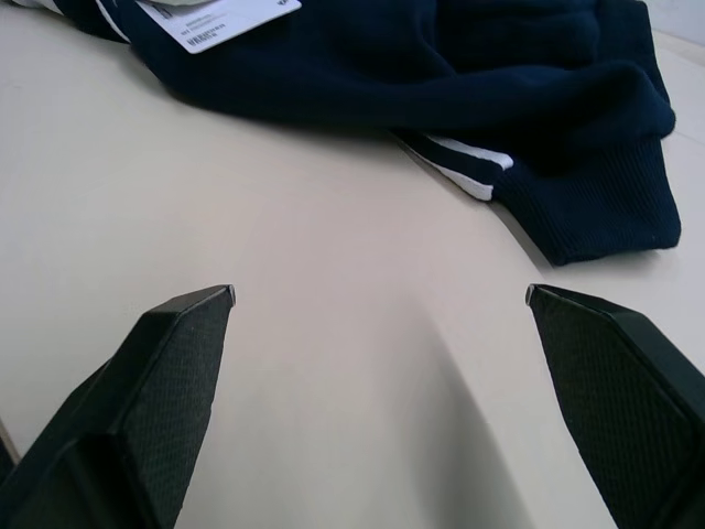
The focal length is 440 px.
Taking depth into account, pixel (201, 310) and pixel (335, 431) are 58 millimetres apart.
The camera depth at pixel (671, 363) is 63 millimetres.
The Euclidean distance from pixel (458, 411) to pixel (671, 363) measures 73 millimetres.
